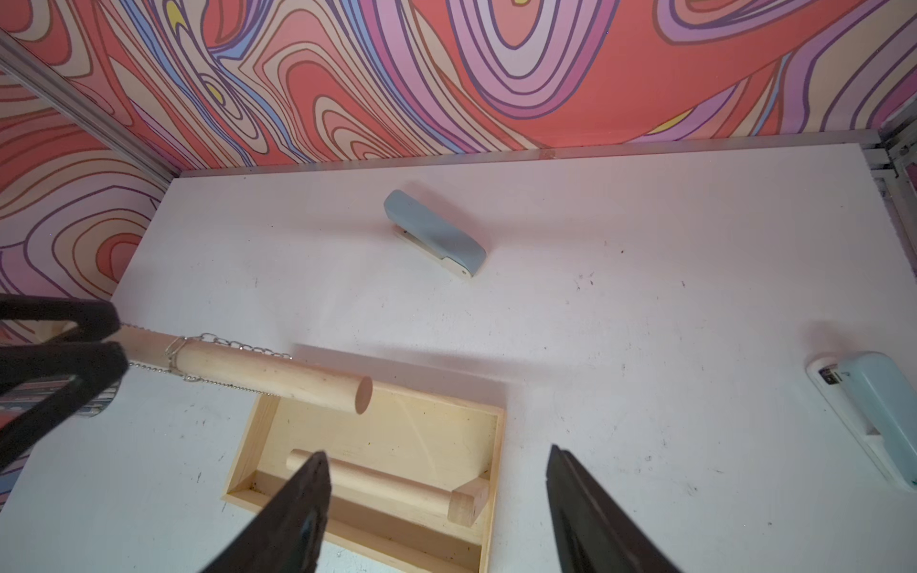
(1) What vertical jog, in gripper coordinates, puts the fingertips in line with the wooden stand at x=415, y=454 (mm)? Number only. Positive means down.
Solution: 239
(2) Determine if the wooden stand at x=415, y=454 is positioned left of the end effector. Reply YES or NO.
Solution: YES
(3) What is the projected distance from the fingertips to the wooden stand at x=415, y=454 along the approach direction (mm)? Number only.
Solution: 186
